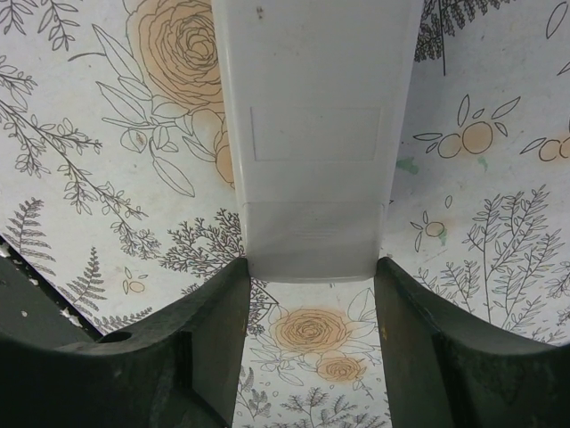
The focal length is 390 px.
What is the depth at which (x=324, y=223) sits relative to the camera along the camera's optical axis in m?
0.132

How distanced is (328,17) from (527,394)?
0.090 m

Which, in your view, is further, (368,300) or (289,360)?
(289,360)

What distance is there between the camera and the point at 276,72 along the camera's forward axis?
0.104 metres

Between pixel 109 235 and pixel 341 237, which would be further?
pixel 109 235

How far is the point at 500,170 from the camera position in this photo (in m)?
0.141

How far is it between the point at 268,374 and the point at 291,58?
191mm

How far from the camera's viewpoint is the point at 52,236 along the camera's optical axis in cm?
17.0

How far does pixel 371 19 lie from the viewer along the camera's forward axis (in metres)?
0.095

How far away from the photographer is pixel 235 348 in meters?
0.115

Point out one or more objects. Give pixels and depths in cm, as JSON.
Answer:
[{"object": "remote control", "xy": [316, 134], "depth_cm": 11.3}]

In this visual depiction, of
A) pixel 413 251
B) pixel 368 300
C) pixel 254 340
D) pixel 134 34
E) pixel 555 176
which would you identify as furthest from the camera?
pixel 254 340

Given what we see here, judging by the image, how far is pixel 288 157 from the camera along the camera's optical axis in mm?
119

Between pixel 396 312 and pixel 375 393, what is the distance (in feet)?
0.561

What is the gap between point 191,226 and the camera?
6.46 inches

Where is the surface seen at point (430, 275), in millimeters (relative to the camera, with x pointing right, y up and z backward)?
(69, -29, -177)

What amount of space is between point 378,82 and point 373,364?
0.575 ft

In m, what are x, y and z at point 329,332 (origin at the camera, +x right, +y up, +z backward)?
(0.024, -0.064, -0.205)
